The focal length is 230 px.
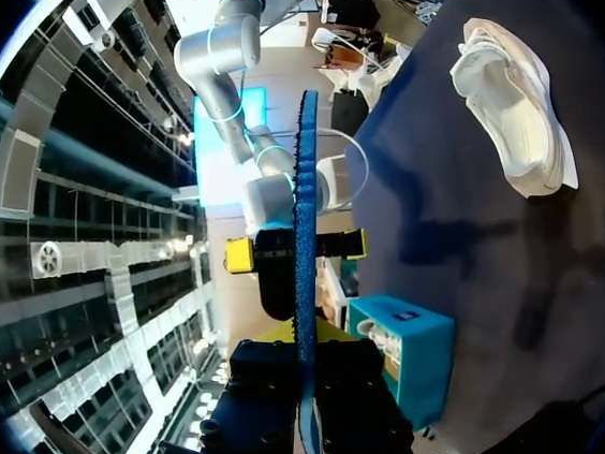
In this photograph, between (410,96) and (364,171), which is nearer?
(410,96)

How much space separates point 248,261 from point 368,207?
754mm

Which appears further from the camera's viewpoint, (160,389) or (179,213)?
(179,213)

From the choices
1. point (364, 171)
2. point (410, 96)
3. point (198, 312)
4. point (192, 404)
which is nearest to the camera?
point (410, 96)

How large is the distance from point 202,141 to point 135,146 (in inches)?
171.31

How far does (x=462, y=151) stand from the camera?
1.087ft

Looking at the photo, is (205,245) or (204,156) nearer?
(204,156)

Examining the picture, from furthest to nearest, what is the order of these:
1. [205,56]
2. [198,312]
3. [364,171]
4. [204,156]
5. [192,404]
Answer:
[198,312] > [192,404] > [204,156] > [364,171] > [205,56]

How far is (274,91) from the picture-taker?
6.936ft

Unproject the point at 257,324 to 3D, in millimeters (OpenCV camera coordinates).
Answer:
(-541, 1172, 2522)

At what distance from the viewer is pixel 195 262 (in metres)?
6.373

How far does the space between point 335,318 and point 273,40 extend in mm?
3229

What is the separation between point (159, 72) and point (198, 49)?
250.83 inches

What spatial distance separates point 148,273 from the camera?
14.979 ft

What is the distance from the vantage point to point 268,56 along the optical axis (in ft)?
7.185

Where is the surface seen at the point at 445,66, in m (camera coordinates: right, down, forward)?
(0.289, -0.332, 0.305)

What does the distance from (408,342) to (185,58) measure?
0.702 meters

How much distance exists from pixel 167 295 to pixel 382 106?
647.1cm

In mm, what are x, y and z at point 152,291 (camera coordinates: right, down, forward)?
(-3737, 1579, 4602)

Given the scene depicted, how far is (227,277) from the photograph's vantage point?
2.422 metres

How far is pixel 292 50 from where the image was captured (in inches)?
87.32

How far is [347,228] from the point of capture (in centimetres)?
241.2

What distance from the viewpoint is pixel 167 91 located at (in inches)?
188.74
